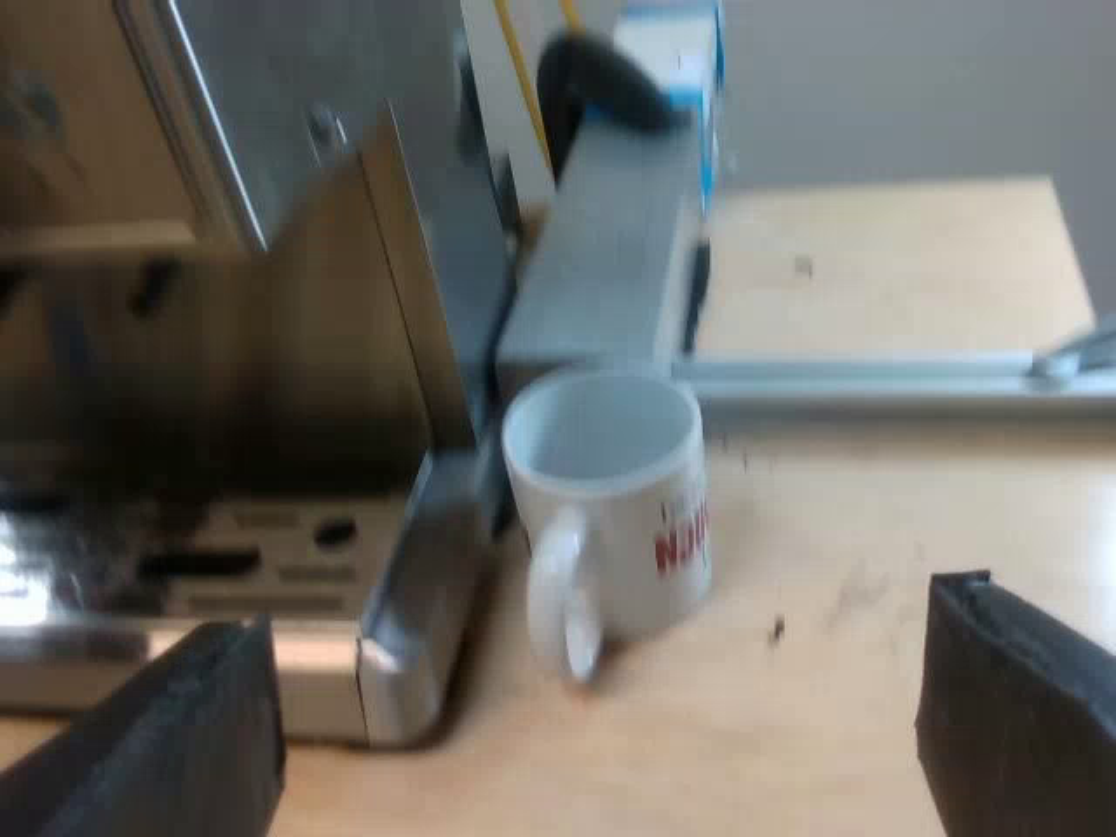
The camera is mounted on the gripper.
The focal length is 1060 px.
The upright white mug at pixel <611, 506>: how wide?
About 74 millimeters.
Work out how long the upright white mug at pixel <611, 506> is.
I'd put the upright white mug at pixel <611, 506> at 115 millimeters.
